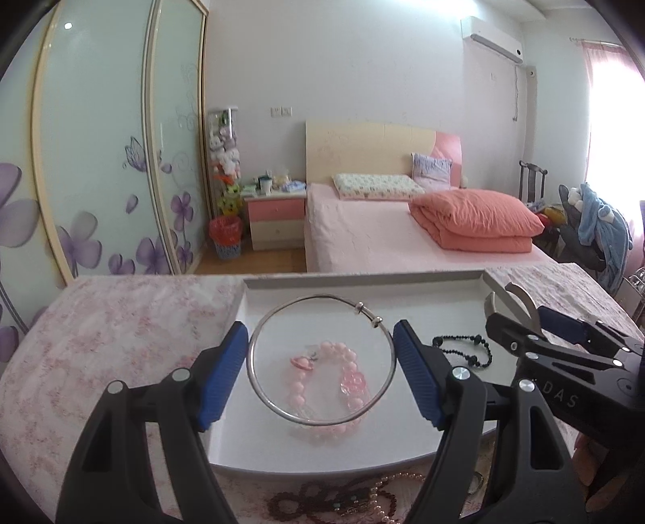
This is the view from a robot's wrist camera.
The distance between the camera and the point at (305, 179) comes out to 6.8 ft.
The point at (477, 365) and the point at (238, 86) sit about 7.5 ft from each other.
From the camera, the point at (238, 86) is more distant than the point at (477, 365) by 4.6 ft.
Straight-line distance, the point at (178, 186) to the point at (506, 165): 10.7 ft.
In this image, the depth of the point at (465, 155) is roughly 6.8 ft.
